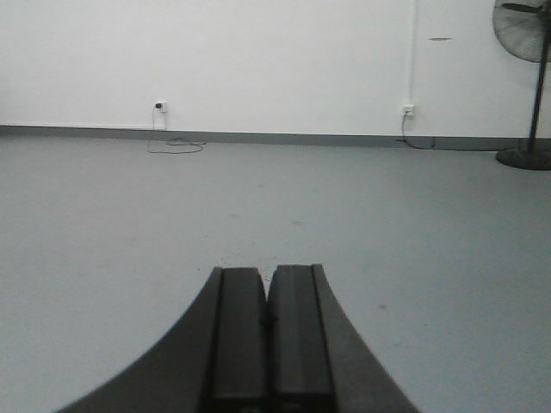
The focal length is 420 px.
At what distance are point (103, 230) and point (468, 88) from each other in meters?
2.593

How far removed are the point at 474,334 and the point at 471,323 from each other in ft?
0.182

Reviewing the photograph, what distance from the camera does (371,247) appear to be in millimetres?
1930

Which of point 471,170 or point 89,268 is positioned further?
point 471,170

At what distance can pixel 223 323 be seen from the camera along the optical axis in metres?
0.125

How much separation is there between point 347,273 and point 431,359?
0.504m

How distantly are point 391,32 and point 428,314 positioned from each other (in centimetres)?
220.8

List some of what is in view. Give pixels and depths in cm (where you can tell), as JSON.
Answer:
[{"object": "pedestal fan", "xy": [526, 52], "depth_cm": 280.5}, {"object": "white wall", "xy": [258, 60], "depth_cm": 332.7}, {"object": "loose cable", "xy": [175, 146]}]

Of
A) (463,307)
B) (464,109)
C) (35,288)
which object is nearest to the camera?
(463,307)

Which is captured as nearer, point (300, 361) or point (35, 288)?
point (300, 361)

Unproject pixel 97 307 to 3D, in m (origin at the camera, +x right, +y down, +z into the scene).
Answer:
(-0.628, 0.451, 1.603)

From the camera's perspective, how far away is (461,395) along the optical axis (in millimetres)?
1179

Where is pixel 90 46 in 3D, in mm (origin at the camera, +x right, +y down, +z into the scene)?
(-1474, -1188, 3619)

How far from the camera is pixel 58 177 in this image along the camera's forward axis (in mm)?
2985

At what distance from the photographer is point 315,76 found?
3.264 metres

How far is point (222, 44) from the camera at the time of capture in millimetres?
3350

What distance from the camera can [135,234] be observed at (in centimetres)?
214.6

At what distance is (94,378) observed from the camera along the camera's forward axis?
50.56 inches
